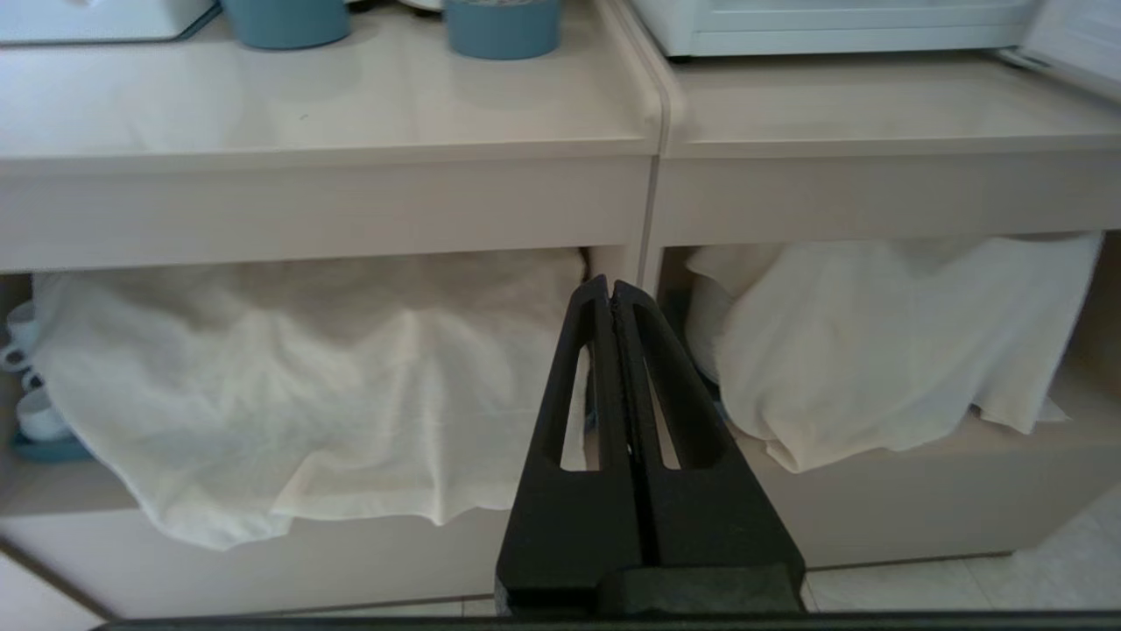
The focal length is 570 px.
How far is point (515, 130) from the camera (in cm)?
44.2
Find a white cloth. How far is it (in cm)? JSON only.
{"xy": [885, 331], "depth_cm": 73.8}
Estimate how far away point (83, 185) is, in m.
0.42
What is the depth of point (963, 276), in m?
0.70
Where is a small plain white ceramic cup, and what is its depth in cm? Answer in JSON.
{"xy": [45, 428], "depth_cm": 74.7}
